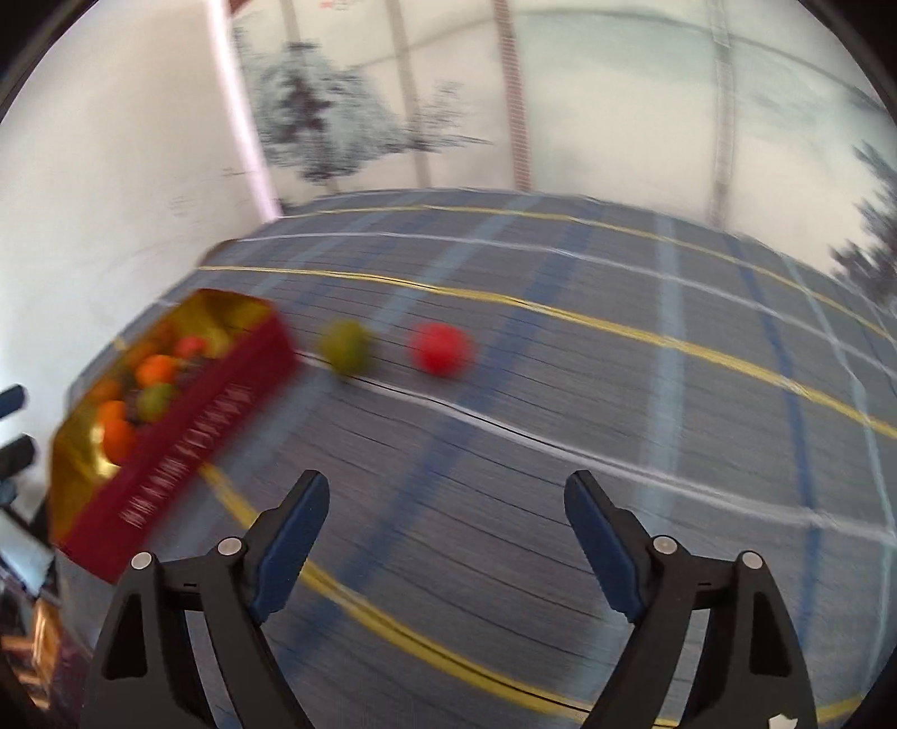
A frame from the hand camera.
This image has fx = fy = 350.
The distance from the camera to the green fruit at (x=348, y=348) is 20 cm.
The z-distance from the camera to the red fruit at (x=440, y=348) is 19 cm.
A gripper closing on the green fruit at (x=348, y=348) needs an opening of about 3 cm.
